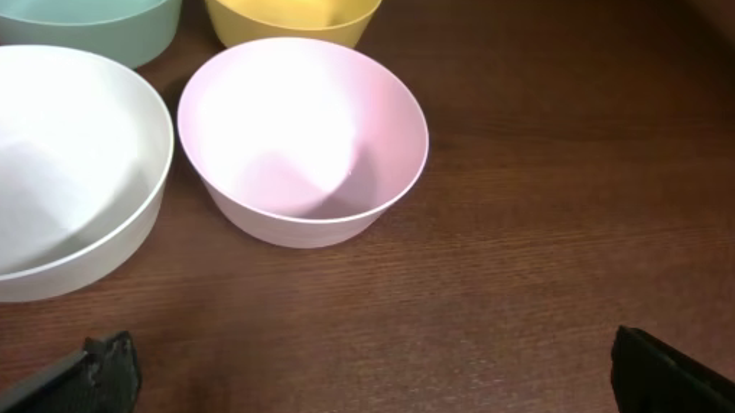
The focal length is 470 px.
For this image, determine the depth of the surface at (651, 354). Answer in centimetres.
8.3

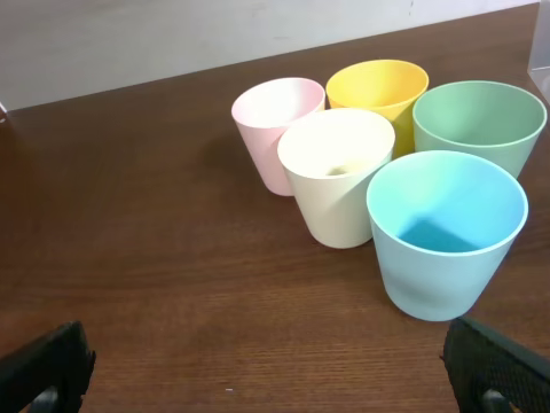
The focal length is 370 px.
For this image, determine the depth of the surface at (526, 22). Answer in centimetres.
48.3

